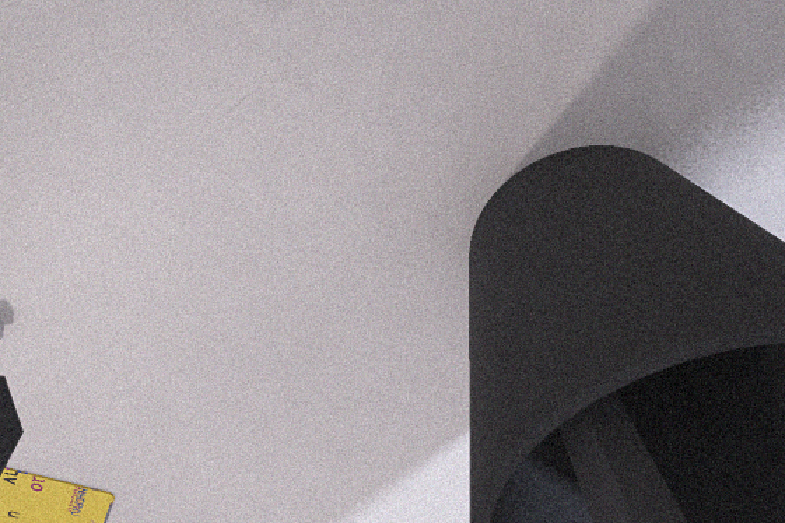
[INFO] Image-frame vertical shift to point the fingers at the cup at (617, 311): up
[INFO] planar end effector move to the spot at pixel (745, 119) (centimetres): right by 11 and up by 2
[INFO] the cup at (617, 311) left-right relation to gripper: right
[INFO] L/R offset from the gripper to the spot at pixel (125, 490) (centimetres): left by 7
